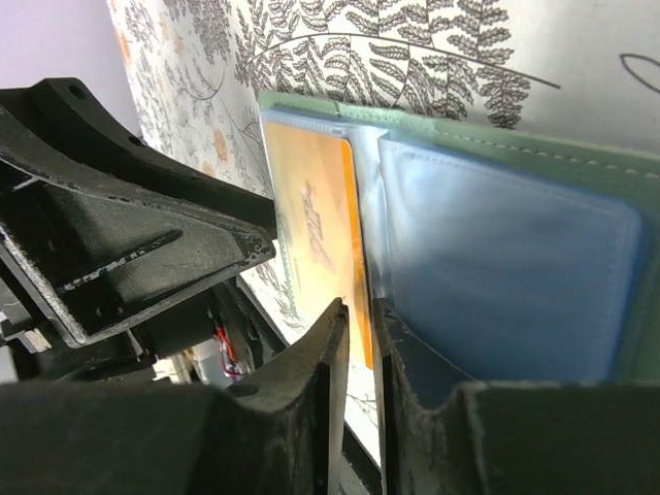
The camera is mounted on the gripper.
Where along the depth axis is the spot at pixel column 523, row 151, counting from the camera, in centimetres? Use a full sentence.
Relative to the camera, the spot at pixel column 523, row 151 sits at a depth of 8.4 cm.

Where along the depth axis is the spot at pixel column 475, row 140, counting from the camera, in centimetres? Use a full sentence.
Relative to the camera, the spot at pixel column 475, row 140 sits at a depth of 9.4 cm.

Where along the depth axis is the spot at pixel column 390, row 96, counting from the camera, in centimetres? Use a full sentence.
Relative to the camera, the spot at pixel column 390, row 96 sits at a depth of 11.5 cm.

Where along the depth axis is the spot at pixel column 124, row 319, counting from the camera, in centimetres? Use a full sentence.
Relative to the camera, the spot at pixel column 124, row 319 sits at a depth of 18.4 cm.

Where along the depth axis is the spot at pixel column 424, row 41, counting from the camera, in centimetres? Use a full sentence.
Relative to the camera, the spot at pixel column 424, row 41 sits at a depth of 9.9 cm.

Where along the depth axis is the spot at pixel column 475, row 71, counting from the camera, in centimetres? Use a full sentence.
Relative to the camera, the spot at pixel column 475, row 71 sits at a depth of 8.9 cm.

